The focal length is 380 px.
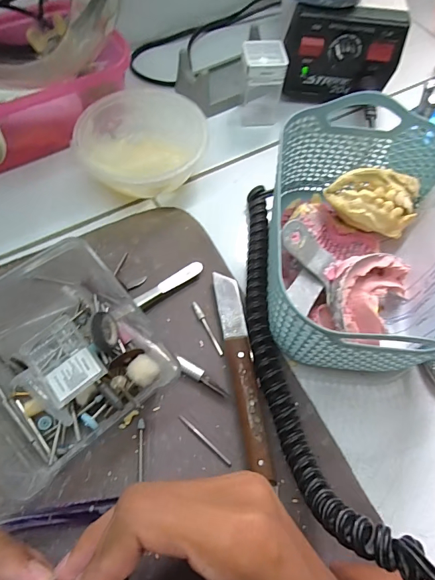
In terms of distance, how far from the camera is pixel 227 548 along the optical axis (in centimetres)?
13.6

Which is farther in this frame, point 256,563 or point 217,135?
point 217,135

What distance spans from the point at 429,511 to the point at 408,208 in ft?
0.632

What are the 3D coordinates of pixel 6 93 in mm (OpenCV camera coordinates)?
(-164, -153, 298)

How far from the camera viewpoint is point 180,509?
141 mm

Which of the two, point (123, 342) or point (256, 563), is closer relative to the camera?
point (256, 563)

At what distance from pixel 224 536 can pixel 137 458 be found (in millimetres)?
107

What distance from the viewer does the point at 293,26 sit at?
1.087 feet

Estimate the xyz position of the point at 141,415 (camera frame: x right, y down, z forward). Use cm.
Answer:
(-4.8, 7.9, 24.2)

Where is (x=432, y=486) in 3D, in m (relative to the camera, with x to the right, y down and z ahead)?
(0.132, 0.121, 0.236)

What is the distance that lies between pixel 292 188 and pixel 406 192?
0.090m

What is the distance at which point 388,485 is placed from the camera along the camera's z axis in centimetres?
23.5

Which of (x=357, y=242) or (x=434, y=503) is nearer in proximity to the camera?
(x=434, y=503)

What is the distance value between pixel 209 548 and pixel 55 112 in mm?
318

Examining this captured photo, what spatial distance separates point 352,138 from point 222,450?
0.235 m

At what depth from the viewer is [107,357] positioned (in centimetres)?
23.4

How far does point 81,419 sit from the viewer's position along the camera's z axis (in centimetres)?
22.6

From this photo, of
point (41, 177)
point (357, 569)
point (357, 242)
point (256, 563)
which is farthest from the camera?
point (41, 177)

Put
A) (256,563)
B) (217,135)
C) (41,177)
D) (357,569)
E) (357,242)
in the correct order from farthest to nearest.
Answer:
(217,135), (41,177), (357,242), (357,569), (256,563)

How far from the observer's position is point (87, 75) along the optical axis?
315 millimetres

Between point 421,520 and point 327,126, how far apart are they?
0.262 metres

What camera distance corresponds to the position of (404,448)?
0.244 meters

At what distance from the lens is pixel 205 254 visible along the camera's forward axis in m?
0.297
